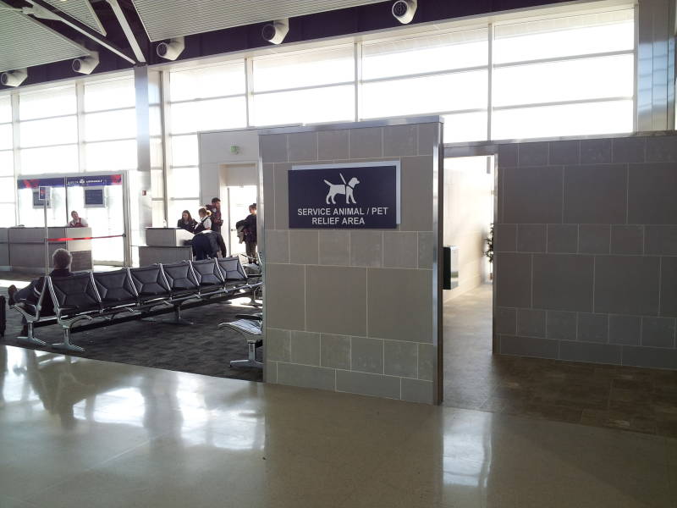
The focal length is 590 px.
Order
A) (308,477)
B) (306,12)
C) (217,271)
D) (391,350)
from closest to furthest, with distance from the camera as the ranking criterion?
(308,477), (391,350), (217,271), (306,12)

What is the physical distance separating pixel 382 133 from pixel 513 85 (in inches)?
347

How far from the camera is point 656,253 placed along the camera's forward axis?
6062mm

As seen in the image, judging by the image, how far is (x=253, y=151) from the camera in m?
15.6

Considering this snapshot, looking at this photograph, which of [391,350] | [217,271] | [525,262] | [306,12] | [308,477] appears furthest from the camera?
[306,12]

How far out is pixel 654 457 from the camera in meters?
3.77

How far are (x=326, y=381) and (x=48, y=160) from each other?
1872 cm

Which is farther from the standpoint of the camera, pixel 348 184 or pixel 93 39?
pixel 93 39

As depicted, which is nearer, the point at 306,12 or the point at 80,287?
the point at 80,287

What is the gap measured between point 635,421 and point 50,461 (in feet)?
13.6

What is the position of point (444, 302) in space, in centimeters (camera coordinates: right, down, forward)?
(190, 87, 1060)

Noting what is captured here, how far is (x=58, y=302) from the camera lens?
7.12 m

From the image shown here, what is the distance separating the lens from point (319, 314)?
5297 mm

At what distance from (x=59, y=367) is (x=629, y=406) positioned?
546cm

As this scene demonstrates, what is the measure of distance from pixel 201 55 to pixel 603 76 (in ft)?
32.7

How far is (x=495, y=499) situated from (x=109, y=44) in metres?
16.2

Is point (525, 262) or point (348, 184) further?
point (525, 262)

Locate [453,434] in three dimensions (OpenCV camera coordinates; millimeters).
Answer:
(816, 1285, 4215)

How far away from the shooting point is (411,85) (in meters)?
13.8

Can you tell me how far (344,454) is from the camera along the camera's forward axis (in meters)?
3.88

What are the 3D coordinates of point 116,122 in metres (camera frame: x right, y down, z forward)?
(-7.00, -4.15, 18.67)

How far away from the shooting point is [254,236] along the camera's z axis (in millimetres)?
13719

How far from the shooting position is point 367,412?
4.69 meters
